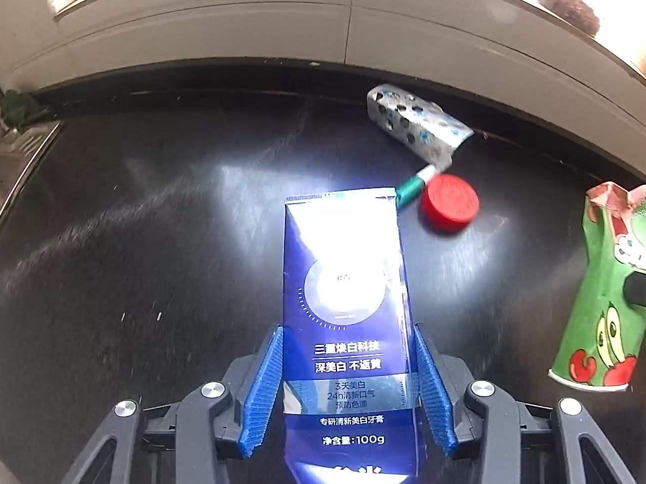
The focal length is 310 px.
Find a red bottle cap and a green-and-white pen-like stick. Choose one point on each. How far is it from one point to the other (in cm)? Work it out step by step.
Red bottle cap: pixel (449, 203), depth ≈ 26.8 cm
Green-and-white pen-like stick: pixel (414, 185), depth ≈ 27.7 cm
Offset in the image plane ≈ 3.6 cm
Depth offset = 27.7 - 26.8 = 0.9 cm
Distance = √(offset in the image plane² + depth offset²) = √(3.6² + 0.9²) = 3.7 cm
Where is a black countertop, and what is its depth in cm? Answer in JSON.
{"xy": [143, 255], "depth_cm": 23.3}
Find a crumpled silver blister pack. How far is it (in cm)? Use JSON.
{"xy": [414, 122], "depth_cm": 28.3}
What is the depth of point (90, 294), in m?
0.209
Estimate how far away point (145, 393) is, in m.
0.183
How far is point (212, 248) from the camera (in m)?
0.243
